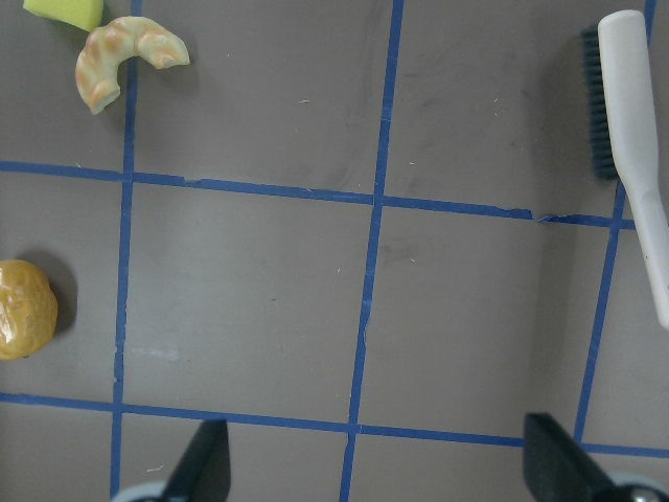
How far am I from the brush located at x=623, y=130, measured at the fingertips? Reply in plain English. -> Looks like 388 mm.
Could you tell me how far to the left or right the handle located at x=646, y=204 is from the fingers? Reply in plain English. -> About 249 mm right.
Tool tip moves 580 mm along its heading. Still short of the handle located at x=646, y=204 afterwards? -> no
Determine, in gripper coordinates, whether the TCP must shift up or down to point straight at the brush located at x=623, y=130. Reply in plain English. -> Move up.
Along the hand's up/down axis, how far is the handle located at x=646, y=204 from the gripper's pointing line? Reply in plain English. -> Target offset 72 mm up.
